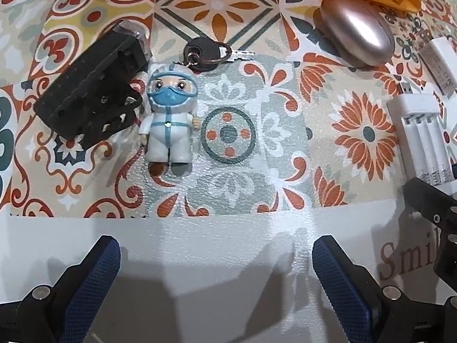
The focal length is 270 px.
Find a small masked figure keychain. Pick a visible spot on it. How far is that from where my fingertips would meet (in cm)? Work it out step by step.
Where the fingertips would meet: at (215, 236), depth ≈ 13.1 cm
Small masked figure keychain: at (167, 129), depth ≈ 12.4 cm
Ahead = object depth − fingertip depth = 12.4 − 13.1 = -0.7 cm
Right of the fingertips ≈ -2.3 cm
Down from the fingertips ≈ -5.2 cm
Straight-line distance = √(ahead² + right² + down²) = √((-0.7)² + (-2.3)² + (-5.2)²) = 5.7 cm
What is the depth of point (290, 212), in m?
0.137
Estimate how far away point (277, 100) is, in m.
0.150
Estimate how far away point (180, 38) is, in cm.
15.6
